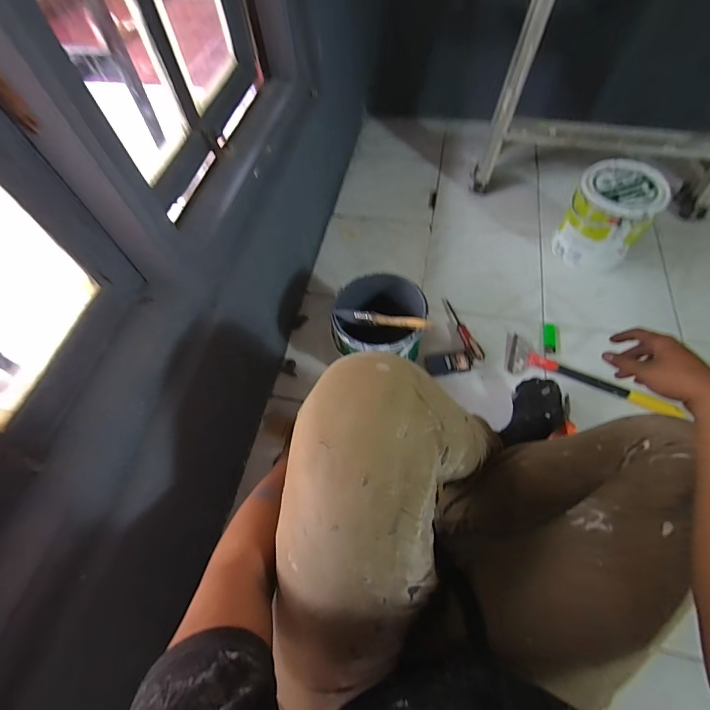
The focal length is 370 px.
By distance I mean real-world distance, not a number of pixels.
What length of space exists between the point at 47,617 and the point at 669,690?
869mm

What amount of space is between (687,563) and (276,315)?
77.8cm

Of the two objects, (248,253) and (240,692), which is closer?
(240,692)

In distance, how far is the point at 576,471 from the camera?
495 mm

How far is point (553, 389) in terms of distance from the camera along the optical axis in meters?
0.721

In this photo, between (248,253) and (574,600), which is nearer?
(574,600)

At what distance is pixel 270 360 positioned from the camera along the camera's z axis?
0.844 metres

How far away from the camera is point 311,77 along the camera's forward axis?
90.2cm

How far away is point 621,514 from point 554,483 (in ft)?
0.260

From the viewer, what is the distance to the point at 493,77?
3.771 feet

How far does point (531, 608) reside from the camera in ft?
1.577

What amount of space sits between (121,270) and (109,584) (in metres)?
0.409

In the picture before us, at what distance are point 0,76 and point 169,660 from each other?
1.704ft

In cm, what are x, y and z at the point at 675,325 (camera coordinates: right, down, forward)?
(77.9, -7.2, 89.9)

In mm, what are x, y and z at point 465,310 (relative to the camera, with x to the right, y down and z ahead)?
(275, -110, 922)

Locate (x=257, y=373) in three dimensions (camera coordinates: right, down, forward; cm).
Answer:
(-21.0, 3.9, 80.0)

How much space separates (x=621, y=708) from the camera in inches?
23.33

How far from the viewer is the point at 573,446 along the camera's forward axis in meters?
0.508

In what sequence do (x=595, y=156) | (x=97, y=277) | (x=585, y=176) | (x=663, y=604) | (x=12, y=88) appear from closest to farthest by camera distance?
(x=12, y=88) < (x=663, y=604) < (x=97, y=277) < (x=585, y=176) < (x=595, y=156)

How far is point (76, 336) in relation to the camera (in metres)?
0.496

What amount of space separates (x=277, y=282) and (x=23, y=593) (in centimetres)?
64.0

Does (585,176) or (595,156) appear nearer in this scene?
(585,176)

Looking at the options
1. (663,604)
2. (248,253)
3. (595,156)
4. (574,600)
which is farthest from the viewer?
(595,156)
